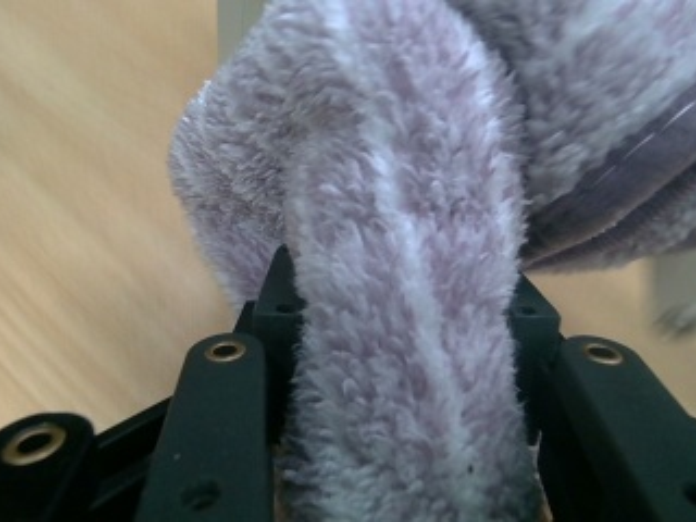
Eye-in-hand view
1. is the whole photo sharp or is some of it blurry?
it's a bit soft overall, with the background blurrier than the middle.
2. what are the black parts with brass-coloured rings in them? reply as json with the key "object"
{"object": "gripper fingers"}
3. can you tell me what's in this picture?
a black robotic gripper is holding a fluffy pale purple cloth above a light wood-grain surface.
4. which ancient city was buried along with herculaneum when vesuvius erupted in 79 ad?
pompeii
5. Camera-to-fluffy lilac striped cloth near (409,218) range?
7.1 cm
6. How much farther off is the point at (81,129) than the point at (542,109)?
12.5 cm
